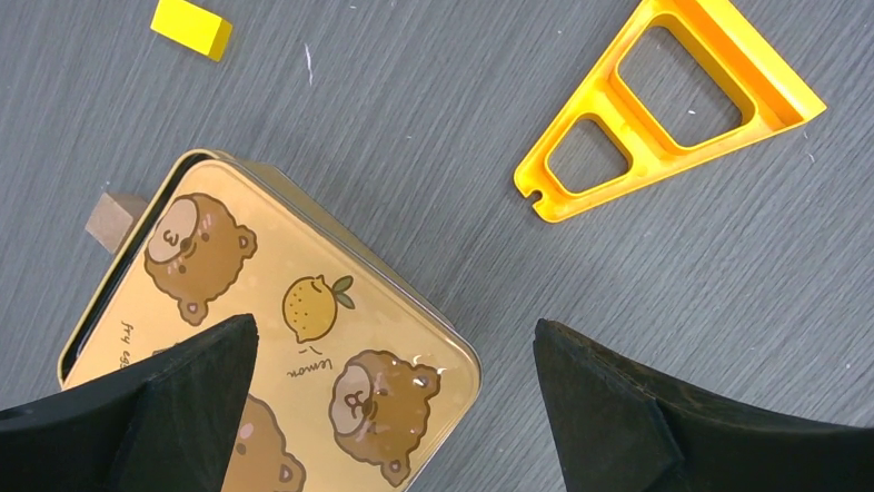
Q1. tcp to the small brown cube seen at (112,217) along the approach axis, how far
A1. roughly 14.3 centimetres

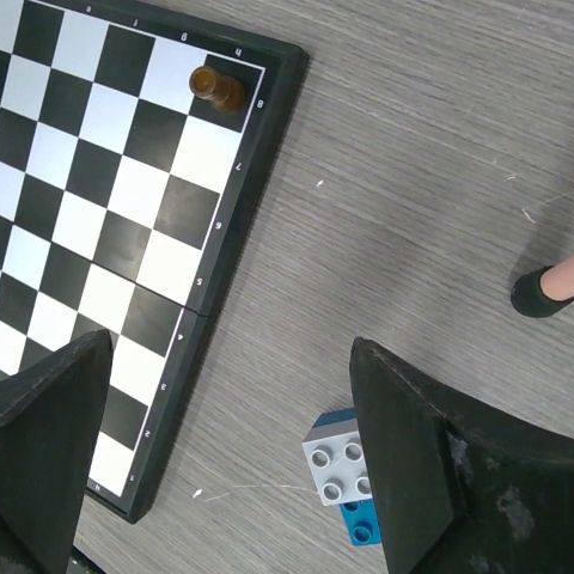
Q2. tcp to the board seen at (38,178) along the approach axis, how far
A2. roughly 16.6 centimetres

